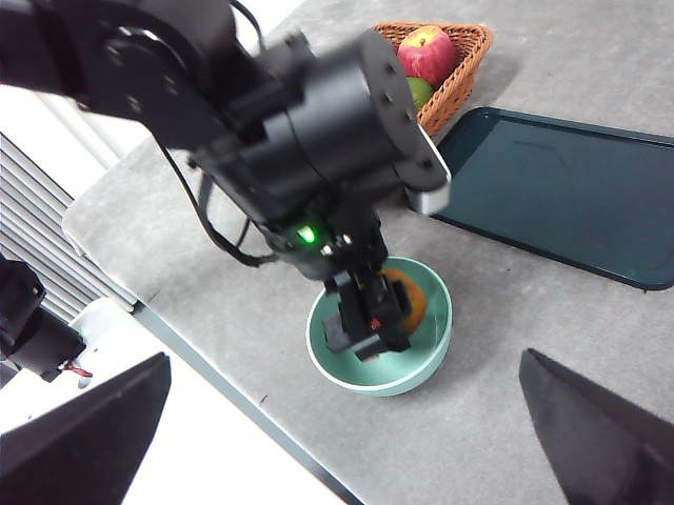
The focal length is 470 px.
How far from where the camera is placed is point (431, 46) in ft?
1.777

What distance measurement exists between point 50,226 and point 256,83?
1459mm

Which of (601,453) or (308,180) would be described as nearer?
(601,453)

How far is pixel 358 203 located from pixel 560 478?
19.0cm

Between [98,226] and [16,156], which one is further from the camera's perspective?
[16,156]

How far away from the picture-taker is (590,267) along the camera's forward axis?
39.2cm

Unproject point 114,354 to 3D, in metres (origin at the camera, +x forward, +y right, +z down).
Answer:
(0.533, -0.258, 0.115)

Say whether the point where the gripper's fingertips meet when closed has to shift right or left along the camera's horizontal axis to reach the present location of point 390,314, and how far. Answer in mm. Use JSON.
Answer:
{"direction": "right", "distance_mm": 28}

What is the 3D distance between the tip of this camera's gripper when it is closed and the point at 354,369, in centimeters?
27.7

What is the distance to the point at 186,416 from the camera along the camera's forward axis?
0.454m

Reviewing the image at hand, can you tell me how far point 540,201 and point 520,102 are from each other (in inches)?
6.23

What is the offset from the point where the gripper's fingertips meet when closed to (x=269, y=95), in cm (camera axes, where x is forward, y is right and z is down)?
(9.8, -3.6, -10.2)

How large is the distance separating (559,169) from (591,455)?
42.5cm

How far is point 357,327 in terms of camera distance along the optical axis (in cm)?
31.8

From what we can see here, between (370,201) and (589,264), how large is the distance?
22.4 centimetres

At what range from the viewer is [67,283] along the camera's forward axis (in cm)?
153.4

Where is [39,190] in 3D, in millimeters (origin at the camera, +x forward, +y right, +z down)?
(1357, -870, -172)

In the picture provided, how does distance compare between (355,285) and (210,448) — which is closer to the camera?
(355,285)

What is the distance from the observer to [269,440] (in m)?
0.410

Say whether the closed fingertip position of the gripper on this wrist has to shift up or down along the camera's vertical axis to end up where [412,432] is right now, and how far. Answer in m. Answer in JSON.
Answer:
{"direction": "down", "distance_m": 0.110}

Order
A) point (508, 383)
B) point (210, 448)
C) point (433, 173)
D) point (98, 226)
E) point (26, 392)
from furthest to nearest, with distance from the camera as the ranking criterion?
point (98, 226)
point (26, 392)
point (210, 448)
point (508, 383)
point (433, 173)

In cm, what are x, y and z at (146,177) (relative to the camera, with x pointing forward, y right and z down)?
(74.2, -30.9, -11.5)

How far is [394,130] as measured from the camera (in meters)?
0.226

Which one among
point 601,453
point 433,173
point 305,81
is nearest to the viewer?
point 601,453

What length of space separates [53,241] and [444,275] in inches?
55.05

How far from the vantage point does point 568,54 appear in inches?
22.44

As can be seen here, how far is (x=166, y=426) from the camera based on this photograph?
0.454 metres
